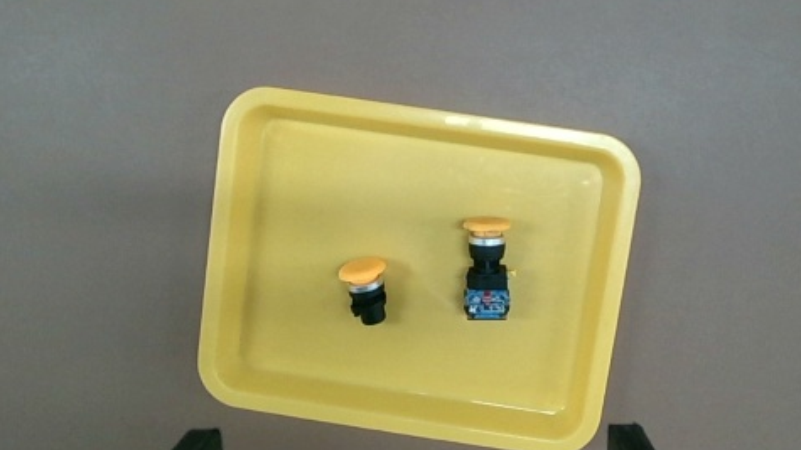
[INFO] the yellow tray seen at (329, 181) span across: 0.331 m
